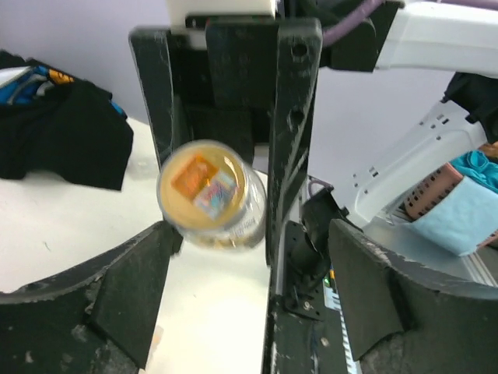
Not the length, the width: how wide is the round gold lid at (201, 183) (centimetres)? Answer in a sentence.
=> The round gold lid at (201, 183) is approximately 3.7 centimetres in width.
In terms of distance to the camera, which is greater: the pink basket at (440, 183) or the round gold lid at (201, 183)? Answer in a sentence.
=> Of the pink basket at (440, 183) and the round gold lid at (201, 183), the one with the larger depth is the pink basket.
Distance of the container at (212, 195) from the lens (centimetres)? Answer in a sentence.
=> Along the camera's viewing axis, the container at (212, 195) is 12.4 centimetres out.
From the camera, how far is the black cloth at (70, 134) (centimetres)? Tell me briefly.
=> The black cloth at (70, 134) sits 46.3 centimetres from the camera.
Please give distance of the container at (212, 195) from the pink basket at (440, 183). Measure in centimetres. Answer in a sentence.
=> Going straight from the container at (212, 195) to the pink basket at (440, 183) covers 75.5 centimetres.
